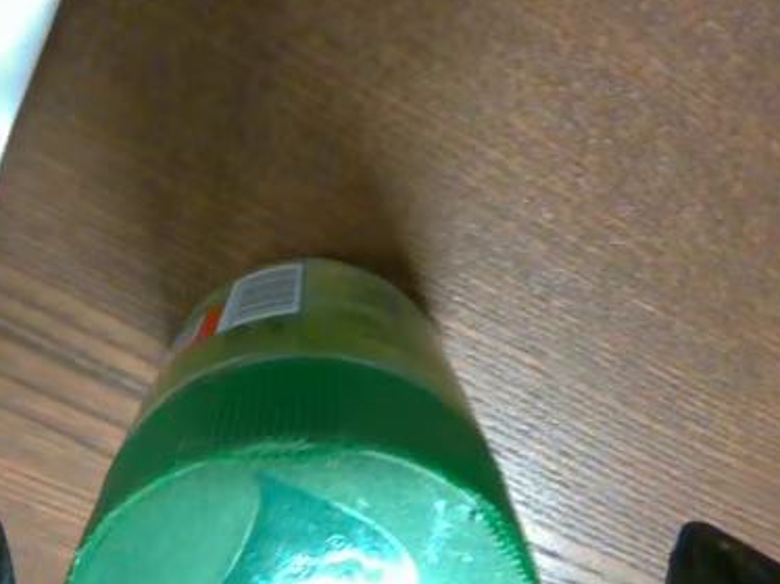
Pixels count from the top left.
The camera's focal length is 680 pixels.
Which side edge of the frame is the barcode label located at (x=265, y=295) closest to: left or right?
left
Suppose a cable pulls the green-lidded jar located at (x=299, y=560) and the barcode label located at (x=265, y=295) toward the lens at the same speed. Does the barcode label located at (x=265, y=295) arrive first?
no
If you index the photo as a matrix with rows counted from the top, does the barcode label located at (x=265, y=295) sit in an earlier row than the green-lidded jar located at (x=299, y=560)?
yes
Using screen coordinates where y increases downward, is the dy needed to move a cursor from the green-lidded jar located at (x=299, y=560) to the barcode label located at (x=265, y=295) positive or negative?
negative
